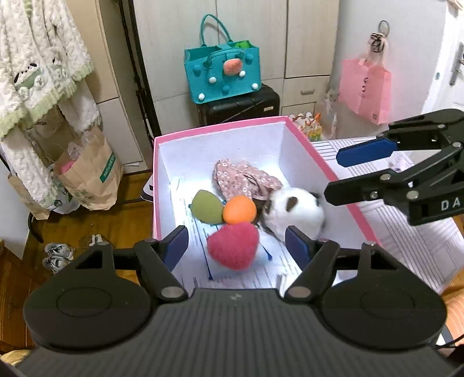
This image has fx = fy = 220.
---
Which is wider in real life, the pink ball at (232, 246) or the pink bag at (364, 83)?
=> the pink bag
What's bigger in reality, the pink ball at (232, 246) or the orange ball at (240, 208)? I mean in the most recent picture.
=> the pink ball
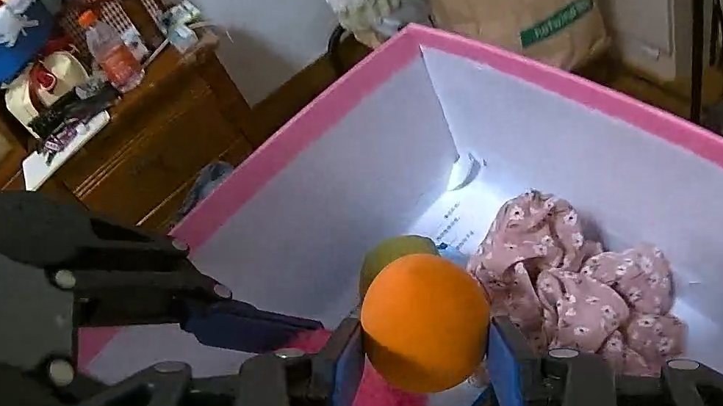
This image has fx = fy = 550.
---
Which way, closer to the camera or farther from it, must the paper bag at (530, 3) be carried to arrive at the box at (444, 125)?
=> closer
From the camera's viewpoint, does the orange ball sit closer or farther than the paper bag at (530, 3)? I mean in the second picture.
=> closer
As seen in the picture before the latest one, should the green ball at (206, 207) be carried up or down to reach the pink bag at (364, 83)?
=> up
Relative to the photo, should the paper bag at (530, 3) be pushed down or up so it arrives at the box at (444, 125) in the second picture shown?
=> down
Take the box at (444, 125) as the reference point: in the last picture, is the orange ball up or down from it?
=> down
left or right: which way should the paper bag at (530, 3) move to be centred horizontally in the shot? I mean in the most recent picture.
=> left
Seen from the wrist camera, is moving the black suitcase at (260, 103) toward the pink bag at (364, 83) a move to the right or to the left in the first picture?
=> right
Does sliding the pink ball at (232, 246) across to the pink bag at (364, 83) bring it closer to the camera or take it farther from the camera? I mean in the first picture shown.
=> farther
